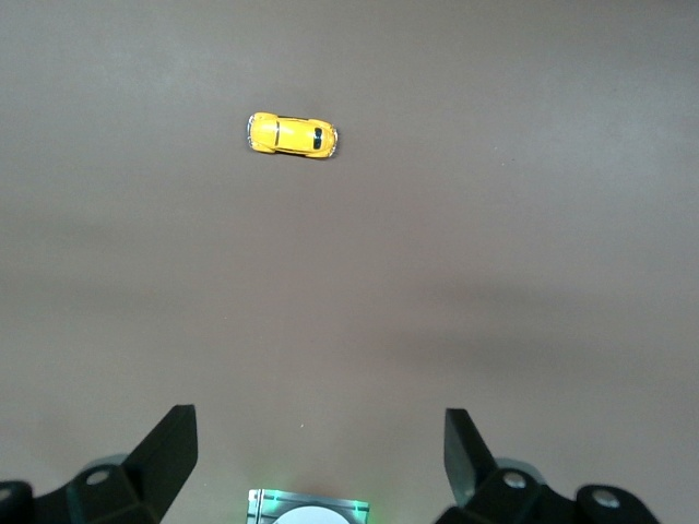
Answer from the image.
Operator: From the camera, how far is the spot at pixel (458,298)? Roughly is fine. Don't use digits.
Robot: sixty centimetres
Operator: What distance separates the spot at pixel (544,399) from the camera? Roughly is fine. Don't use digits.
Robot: sixty-four centimetres
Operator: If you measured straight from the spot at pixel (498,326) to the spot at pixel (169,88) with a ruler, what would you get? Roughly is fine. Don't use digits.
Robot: fifty-five centimetres
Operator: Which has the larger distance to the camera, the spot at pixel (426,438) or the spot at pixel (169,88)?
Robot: the spot at pixel (426,438)
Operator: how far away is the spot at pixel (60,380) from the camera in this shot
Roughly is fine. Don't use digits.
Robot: sixty-three centimetres
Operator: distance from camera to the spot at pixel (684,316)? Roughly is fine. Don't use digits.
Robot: sixty-one centimetres
